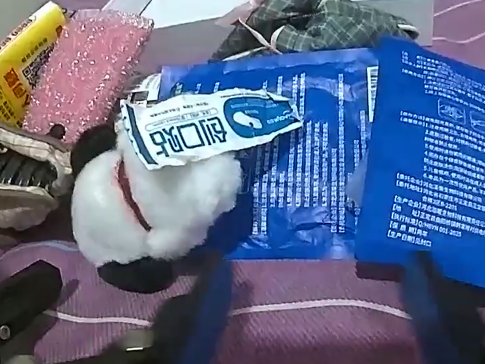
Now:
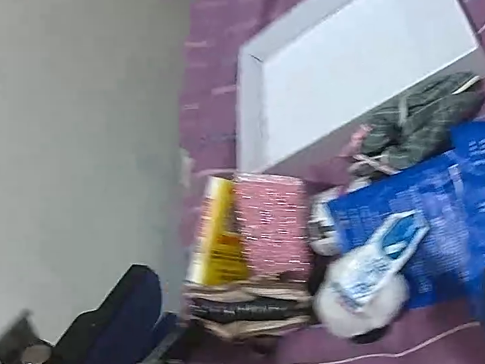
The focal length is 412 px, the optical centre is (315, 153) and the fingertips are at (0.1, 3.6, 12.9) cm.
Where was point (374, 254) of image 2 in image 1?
[212, 106]
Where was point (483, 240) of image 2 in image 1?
[400, 157]
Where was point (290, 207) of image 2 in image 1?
[118, 50]
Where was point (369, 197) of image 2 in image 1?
[233, 74]
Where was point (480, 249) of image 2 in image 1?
[391, 167]
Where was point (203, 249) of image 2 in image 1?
out of view
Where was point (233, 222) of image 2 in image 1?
[37, 68]
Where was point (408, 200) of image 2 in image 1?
[289, 88]
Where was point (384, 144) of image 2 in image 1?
[287, 17]
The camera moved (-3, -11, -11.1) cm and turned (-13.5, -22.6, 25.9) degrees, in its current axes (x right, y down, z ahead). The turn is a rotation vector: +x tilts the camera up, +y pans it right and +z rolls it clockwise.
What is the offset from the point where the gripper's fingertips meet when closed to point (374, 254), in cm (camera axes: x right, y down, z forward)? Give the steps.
Same point in image 1: (212, 106)
Lens distortion: small
Corrected for the turn = (212, 106) rotated by (13.5, 22.6, -25.9) degrees = (339, 23)
Shift in y = 23 - 254 = -231 px
Pixels from centre = 23 - 153 = -130 px
Depth = (focal length * move down - pixels from centre * move ahead) / shift = (412 * (-11) - (-130) * (-11.1)) / (-231) = (-4532 - 1443) / (-231) = -5975 / (-231) = 25.9 cm
Right of the camera ~ 3.8 cm
Down from the camera ~ 6.5 cm
From the fingertips = (right, down, depth) - fingertips = (3.8, 6.5, 25.9) - (0.1, 3.6, 12.9) = (3.7, 2.9, 13.0) cm
Between the fingers? no
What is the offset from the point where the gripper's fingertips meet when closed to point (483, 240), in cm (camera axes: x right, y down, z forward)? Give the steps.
Same point in image 1: (400, 157)
Lens distortion: large, but it has little effect on this depth
Corrected for the turn = (400, 157) rotated by (13.5, 22.6, -25.9) degrees = (564, -37)
Shift in y = -37 - 240 = -277 px
Pixels from centre = -37 - 153 = -190 px
Depth = (focal length * move down - pixels from centre * move ahead) / shift = (412 * (-11) - (-190) * (-11.1)) / (-277) = (-4532 - 2109) / (-277) = -6641 / (-277) = 24.0 cm
Right of the camera ~ 10.6 cm
Down from the camera ~ 5.5 cm
From the fingertips = (right, down, depth) - fingertips = (10.6, 5.5, 24.0) - (0.1, 3.6, 12.9) = (10.5, 1.9, 11.1) cm
Between the fingers? no
